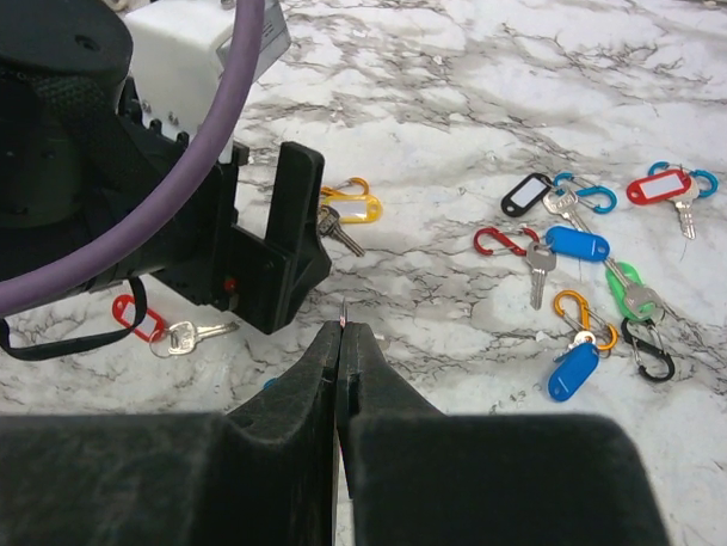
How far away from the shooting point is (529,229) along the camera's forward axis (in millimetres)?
367

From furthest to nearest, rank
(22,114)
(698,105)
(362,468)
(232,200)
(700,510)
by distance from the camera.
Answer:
(698,105)
(700,510)
(232,200)
(22,114)
(362,468)

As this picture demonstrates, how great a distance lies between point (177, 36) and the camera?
185 mm

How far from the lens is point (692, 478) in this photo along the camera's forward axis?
295mm

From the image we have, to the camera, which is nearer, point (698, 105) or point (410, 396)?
point (410, 396)

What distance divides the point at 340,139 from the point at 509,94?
0.530ft

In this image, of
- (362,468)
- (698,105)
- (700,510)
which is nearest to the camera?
(362,468)

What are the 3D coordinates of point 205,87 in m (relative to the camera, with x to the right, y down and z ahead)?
(-0.066, -0.077, 0.195)

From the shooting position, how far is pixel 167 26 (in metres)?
0.19

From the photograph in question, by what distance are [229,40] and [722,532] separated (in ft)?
1.26

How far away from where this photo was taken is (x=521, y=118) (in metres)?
0.42

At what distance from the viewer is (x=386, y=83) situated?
443 millimetres

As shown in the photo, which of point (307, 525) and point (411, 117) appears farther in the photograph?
point (411, 117)

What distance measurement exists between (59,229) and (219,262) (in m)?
0.08

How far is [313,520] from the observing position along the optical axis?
0.06 m

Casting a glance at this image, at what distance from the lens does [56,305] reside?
1.195ft

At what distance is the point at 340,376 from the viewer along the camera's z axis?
0.10 metres

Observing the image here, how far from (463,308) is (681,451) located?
167mm

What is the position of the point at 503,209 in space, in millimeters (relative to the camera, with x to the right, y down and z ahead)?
(113, -51, 380)

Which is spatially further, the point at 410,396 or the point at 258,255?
the point at 258,255

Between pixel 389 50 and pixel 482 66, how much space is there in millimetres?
92

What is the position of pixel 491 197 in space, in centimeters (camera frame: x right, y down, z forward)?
(10.5, -6.2, 38.6)
